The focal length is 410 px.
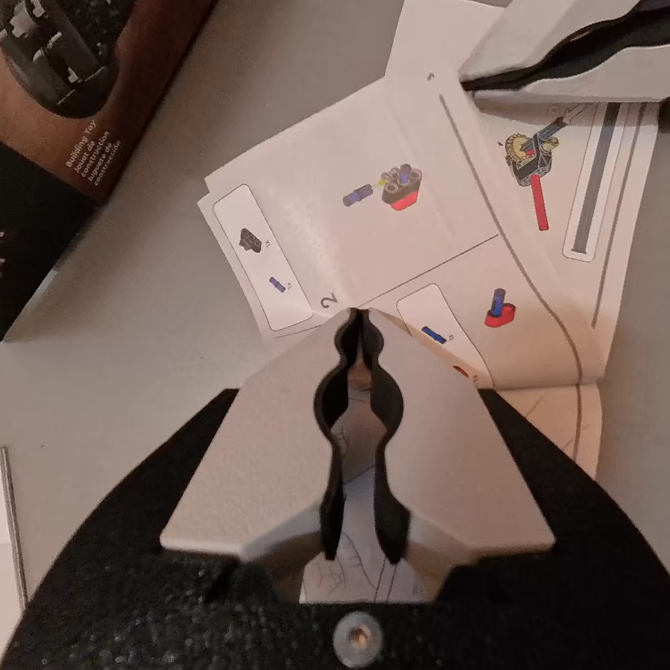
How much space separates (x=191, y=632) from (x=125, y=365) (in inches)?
5.35

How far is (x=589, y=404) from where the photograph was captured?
139mm

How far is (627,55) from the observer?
0.403ft

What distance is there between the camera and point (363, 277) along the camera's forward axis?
154mm

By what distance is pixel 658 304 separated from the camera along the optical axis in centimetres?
14.1

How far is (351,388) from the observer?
0.496 ft

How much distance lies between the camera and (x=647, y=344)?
13.9 centimetres

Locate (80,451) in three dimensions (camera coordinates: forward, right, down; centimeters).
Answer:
(16.4, -9.8, 4.6)

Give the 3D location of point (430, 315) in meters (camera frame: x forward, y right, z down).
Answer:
(0.147, 0.035, -0.006)

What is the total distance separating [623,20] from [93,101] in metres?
0.174

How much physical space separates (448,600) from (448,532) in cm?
1.1

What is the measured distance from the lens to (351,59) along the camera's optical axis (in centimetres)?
17.2

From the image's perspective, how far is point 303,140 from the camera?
0.555 feet

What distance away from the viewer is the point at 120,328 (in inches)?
6.67

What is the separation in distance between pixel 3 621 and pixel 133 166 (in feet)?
0.599

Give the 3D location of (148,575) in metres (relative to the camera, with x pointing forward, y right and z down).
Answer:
(0.060, -0.027, 0.036)
